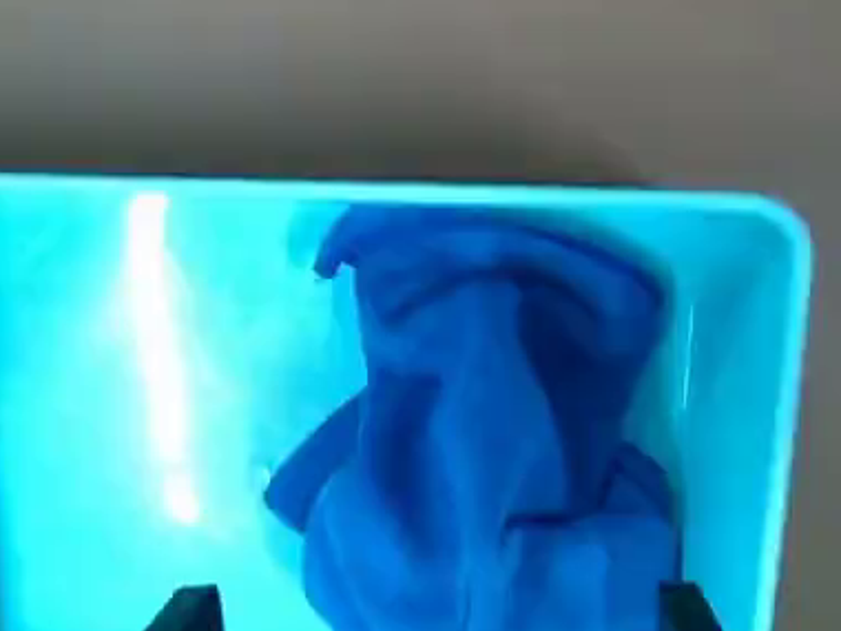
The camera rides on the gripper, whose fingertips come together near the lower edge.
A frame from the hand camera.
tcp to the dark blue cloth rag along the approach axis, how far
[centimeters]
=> 8.8 centimeters
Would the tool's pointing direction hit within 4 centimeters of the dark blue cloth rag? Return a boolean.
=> true
